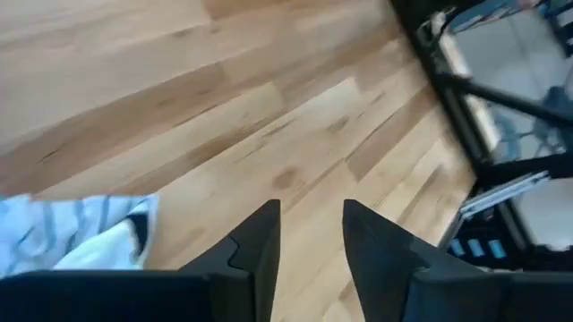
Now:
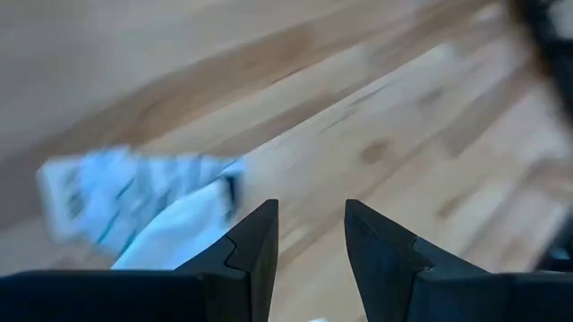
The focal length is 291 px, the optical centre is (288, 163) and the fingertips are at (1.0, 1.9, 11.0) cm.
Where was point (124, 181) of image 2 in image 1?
[26, 227]
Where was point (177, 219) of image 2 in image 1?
[88, 257]
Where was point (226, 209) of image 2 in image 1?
[134, 247]
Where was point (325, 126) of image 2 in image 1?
[238, 158]
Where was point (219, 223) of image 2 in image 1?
[128, 259]
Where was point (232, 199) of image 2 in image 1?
[139, 239]
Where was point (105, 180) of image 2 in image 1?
[4, 227]
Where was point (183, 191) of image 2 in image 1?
[94, 231]
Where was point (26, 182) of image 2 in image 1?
out of view
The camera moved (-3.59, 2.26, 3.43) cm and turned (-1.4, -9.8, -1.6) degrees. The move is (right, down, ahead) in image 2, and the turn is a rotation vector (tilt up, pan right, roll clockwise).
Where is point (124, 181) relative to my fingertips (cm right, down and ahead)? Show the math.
In image 1: (26, 227)
Lens distortion: small
Corrected for the turn = (26, 227) rotated by (1.4, 9.8, 1.6) degrees = (104, 206)
Disparity in y = 206 - 181 = 25 px
Pixels from centre = 206 - 163 = 43 px
Depth = (focal length * move down - pixels from centre * move ahead) / disparity = (291 * 2.26 - 43 * 3.43) / 25 = (657.66 - 147.49) / 25 = 510.17 / 25 = 20.4 cm
Right of the camera = (x - centre x) * depth / focal length = (124 - 288) * 20.4 / 291 = -11.5 cm
Down from the camera = (y - centre y) * depth / focal length = (181 - 163) * 20.4 / 291 = 1.3 cm
From the fingertips = (right, down, depth) - fingertips = (-11.5, 1.3, 20.4) - (1.0, 1.9, 11.0) = (-12.5, -0.6, 9.4) cm
Between the fingers? no
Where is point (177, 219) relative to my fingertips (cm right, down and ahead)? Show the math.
In image 1: (88, 257)
Lens distortion: small, but the parallax is too slight for a reliable depth
Estimated depth ~ 20.0 cm
Right of the camera = (x - centre x) * depth / focal length = (177 - 288) * 20.0 / 291 = -7.6 cm
Down from the camera = (y - centre y) * depth / focal length = (219 - 163) * 20.0 / 291 = 3.8 cm
From the fingertips = (right, down, depth) - fingertips = (-7.6, 3.8, 20.0) - (1.0, 1.9, 11.0) = (-8.6, 1.9, 9.0) cm
Between the fingers? no
